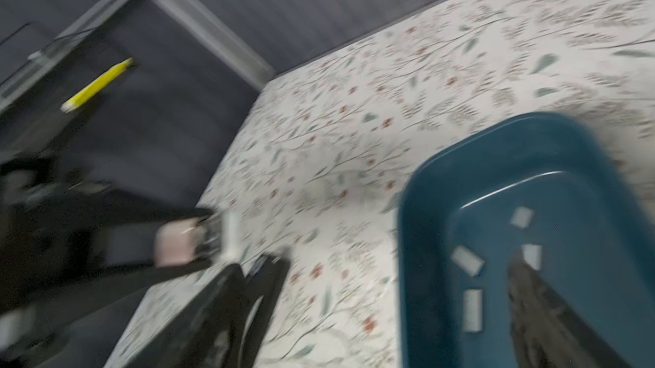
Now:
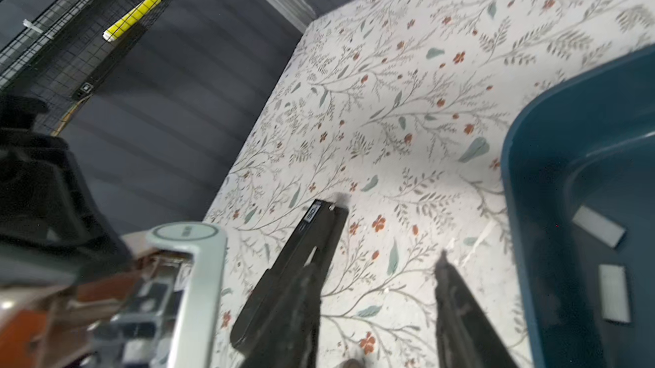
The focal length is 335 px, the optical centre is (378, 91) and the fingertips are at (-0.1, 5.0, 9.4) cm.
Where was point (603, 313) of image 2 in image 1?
[464, 327]
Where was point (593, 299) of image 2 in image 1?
[458, 318]
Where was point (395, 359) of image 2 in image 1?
out of view
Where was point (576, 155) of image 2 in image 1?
[456, 206]
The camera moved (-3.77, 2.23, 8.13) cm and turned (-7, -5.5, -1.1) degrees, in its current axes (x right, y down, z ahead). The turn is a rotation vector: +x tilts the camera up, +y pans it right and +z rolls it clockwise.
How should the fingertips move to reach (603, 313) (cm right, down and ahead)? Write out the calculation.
In image 1: (464, 327)
Lens distortion: small
Without the rotation = (464, 327) rotated by (7, 5.5, 1.1) degrees = (487, 278)
Disparity in x = 487 - 603 = -116 px
Pixels from centre = 487 - 378 = 109 px
Depth = (focal length · move right - pixels from centre · move ahead) / disparity = (335 · (-3.77) - 109 · 8.13) / (-116) = (-1262.95 - 886.17) / (-116) = -2149.12 / (-116) = 18.5 cm
Right of the camera ≈ 12.5 cm
Down from the camera ≈ 11.5 cm
Offset = (right, down, depth) - fingertips = (12.5, 11.5, 18.5) - (-0.1, 5.0, 9.4) = (12.6, 6.5, 9.1) cm
Between the fingers? no
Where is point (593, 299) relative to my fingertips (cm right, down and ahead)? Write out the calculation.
In image 1: (458, 318)
Lens distortion: small
Without the rotation = (458, 318) rotated by (7, 5.5, 1.1) degrees = (482, 269)
Disparity in x = 482 - 593 = -111 px
Pixels from centre = 482 - 378 = 104 px
Depth = (focal length · move right - pixels from centre · move ahead) / disparity = (335 · (-3.77) - 104 · 8.13) / (-111) = (-1262.95 - 845.52) / (-111) = -2108.47 / (-111) = 19.0 cm
Right of the camera ≈ 12.3 cm
Down from the camera ≈ 11.1 cm
Offset = (right, down, depth) - fingertips = (12.3, 11.1, 19.0) - (-0.1, 5.0, 9.4) = (12.4, 6.1, 9.6) cm
Between the fingers? no
